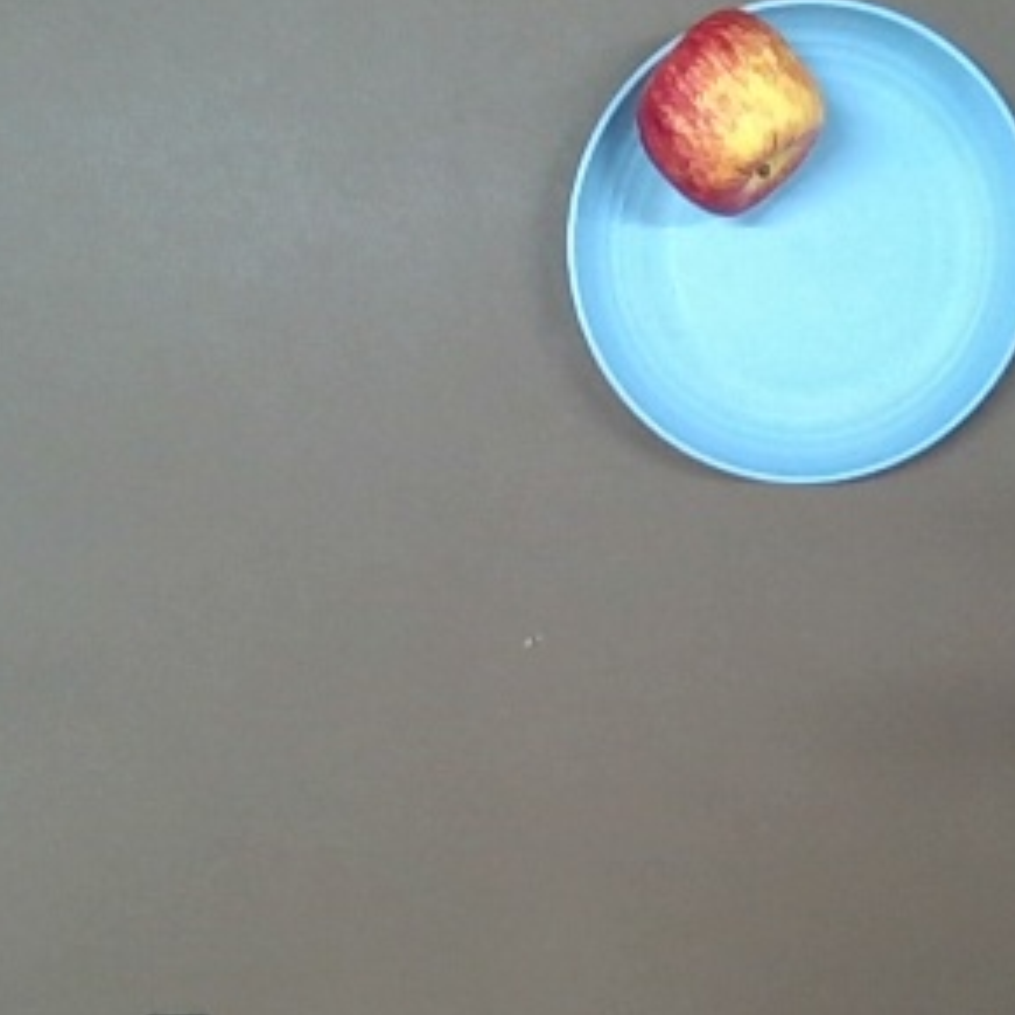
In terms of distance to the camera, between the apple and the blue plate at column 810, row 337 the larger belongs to the blue plate.
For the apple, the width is 6.8 cm.
